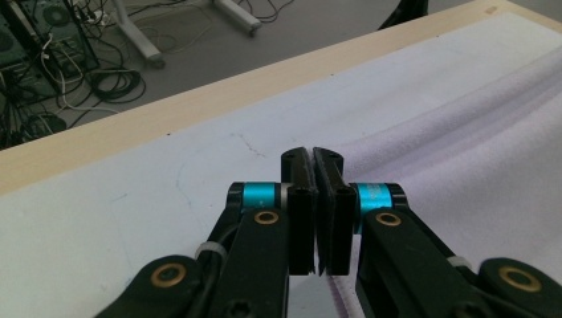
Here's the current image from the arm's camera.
does the surface at (370, 72) sit closer to the lens than the surface at (292, 297) does

no

what is distance of the surface at (342, 223) to the camera
Report lengths in metres.

0.079 meters

Of the surface at (244, 47) and the surface at (280, 212), is the latter farther from the camera?

no

From where this photo was taken, how far away is the surface at (157, 107)? Report lengths in metres.

0.317 meters

Say the depth of the surface at (383, 199). Report lengths in metres.

0.081 meters

Could you work out the distance between the surface at (280, 212) and the surface at (383, 199)? Report lengths in metres.

0.030 meters

